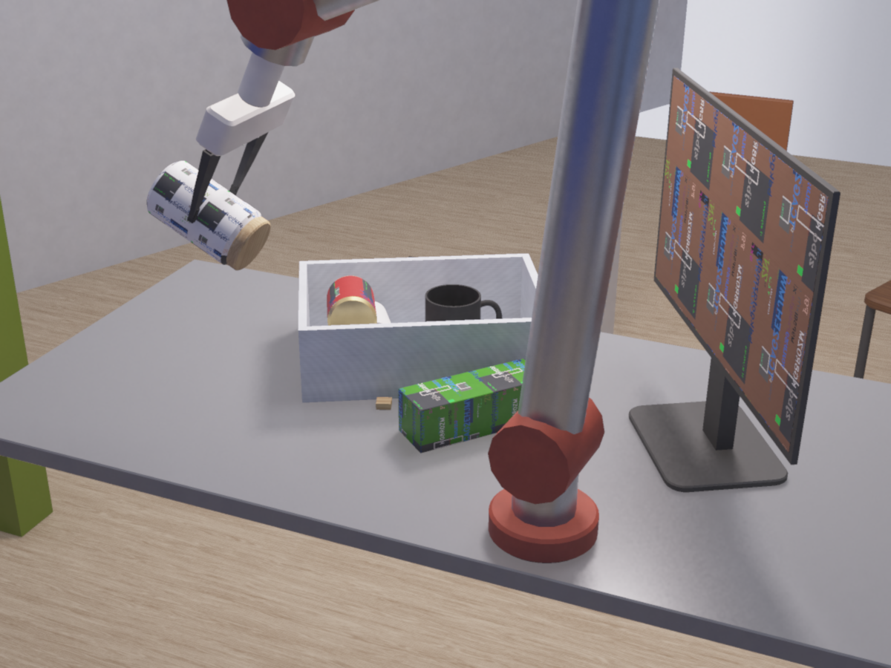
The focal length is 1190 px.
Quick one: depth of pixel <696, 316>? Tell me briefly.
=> 1.66m, roughly.
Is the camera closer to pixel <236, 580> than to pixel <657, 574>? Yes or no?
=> No
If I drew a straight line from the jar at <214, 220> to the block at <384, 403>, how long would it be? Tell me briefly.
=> approx 0.41m
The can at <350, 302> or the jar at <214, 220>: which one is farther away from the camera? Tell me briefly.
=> The can, by depth.
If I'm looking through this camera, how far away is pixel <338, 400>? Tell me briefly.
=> Somewhere near 1.78m.
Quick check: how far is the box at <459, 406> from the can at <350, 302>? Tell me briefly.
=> Straight line: 0.24m.
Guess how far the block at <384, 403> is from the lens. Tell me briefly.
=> Roughly 1.76m.
